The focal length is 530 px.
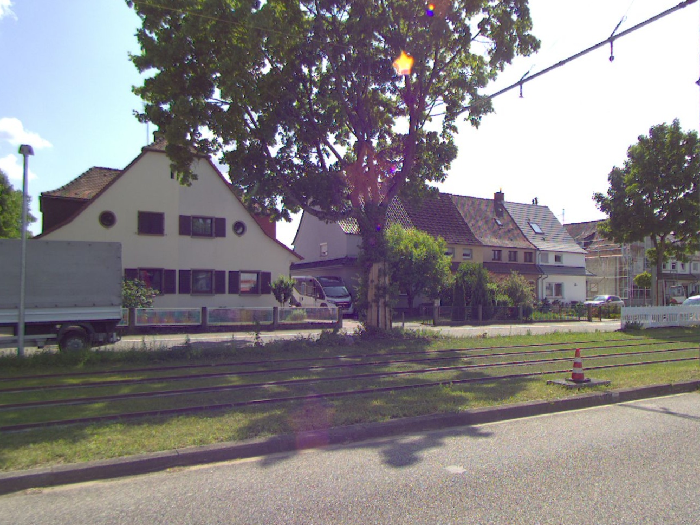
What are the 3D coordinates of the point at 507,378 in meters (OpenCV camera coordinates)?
(2.79, 1.97, 9.31)

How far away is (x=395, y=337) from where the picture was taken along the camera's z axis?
16.0m

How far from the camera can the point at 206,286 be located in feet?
94.6

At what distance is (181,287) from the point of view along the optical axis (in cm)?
2799

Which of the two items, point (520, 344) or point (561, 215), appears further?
point (561, 215)

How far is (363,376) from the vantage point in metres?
9.72

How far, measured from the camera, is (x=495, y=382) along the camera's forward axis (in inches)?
337

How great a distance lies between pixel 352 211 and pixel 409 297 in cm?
1978

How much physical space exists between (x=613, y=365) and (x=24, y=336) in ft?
44.2

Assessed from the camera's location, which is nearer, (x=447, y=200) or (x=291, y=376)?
(x=291, y=376)

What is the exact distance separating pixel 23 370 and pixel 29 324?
3083mm

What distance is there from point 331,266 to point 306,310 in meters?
13.9

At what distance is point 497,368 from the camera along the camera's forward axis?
426 inches

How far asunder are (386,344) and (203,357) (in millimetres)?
5161

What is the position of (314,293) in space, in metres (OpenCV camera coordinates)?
(-2.33, 2.01, 35.15)

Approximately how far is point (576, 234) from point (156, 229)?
45.3 metres

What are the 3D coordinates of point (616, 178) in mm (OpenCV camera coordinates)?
(13357, -4031, 26595)

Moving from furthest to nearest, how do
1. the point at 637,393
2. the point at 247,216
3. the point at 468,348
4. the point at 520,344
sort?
the point at 247,216, the point at 520,344, the point at 468,348, the point at 637,393

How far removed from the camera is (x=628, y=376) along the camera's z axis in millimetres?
8992

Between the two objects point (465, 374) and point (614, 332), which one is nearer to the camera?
point (465, 374)

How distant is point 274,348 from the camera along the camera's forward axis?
13809 millimetres

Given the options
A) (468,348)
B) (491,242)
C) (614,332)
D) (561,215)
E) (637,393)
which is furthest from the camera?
(561,215)

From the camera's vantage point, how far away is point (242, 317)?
2345cm
